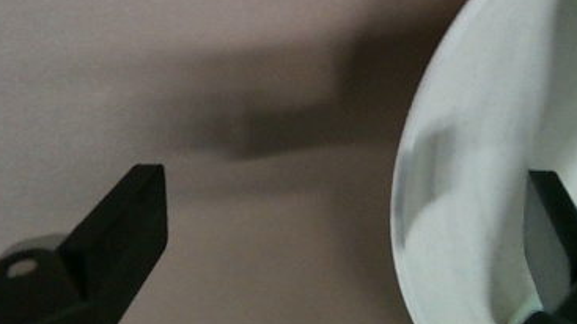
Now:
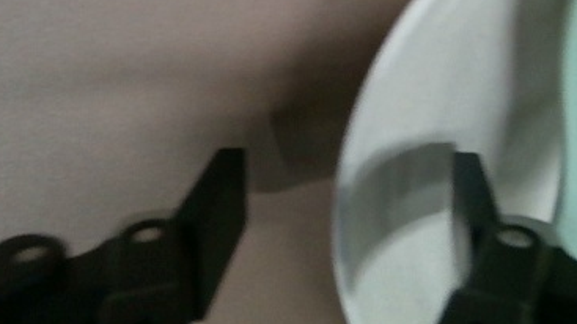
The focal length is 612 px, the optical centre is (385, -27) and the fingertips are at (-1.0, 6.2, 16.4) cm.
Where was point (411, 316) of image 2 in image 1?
[446, 266]
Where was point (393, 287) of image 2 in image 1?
[434, 240]
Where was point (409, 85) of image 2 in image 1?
[459, 65]
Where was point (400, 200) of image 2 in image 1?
[444, 172]
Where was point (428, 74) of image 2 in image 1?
[476, 57]
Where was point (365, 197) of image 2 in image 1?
[417, 163]
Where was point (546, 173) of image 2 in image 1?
out of view
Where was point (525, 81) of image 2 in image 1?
[562, 67]
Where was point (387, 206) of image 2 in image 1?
[433, 171]
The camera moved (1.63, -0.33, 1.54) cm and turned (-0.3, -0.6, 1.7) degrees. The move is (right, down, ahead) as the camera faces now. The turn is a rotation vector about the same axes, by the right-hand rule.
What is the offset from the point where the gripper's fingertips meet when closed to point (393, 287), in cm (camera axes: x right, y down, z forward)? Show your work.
Same point in image 1: (434, 240)
Lens distortion: small
With the camera's turn undone = (434, 240) rotated by (0.3, 0.6, -1.7) degrees = (448, 235)
Shift in x = 448 - 393 = 55 px
Pixels from centre = 448 - 385 = 63 px
Depth = (focal length * move right - pixels from centre * move ahead) / shift = (612 * 1.63 - 63 * 1.54) / 55 = (997.56 - 97.02) / 55 = 900.54 / 55 = 16.4 cm
Right of the camera = (x - centre x) * depth / focal length = (393 - 385) * 16.4 / 612 = 0.2 cm
Down from the camera = (y - centre y) * depth / focal length = (287 - (-27)) * 16.4 / 612 = 8.4 cm
From the fingertips = (right, down, depth) - fingertips = (0.2, 8.4, 16.4) - (-1.0, 6.2, 16.4) = (1.2, 2.2, 0.0) cm
Between the fingers? no
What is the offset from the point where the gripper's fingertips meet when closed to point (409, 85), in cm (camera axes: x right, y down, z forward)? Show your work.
Same point in image 1: (459, 65)
Lens distortion: small
With the camera's turn undone = (459, 65) rotated by (0.3, 0.6, -1.7) degrees = (468, 60)
Shift in x = 468 - 409 = 59 px
Pixels from centre = 468 - 385 = 83 px
Depth = (focal length * move right - pixels from centre * move ahead) / shift = (612 * 1.63 - 83 * 1.54) / 59 = (997.56 - 127.82) / 59 = 869.74 / 59 = 14.7 cm
Right of the camera = (x - centre x) * depth / focal length = (409 - 385) * 14.7 / 612 = 0.6 cm
Down from the camera = (y - centre y) * depth / focal length = (85 - (-27)) * 14.7 / 612 = 2.7 cm
From the fingertips = (right, down, depth) - fingertips = (0.6, 2.7, 14.7) - (-1.0, 6.2, 16.4) = (1.6, -3.5, -1.7) cm
Between the fingers? no
